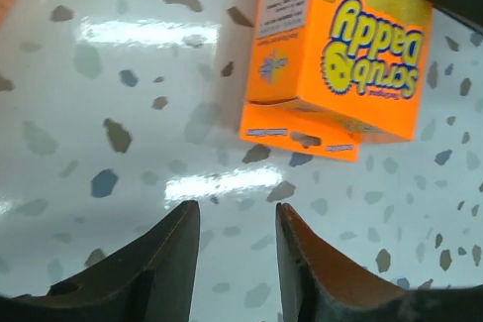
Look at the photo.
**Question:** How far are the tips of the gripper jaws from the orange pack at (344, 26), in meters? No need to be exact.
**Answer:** 0.11

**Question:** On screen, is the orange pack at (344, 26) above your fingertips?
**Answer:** yes

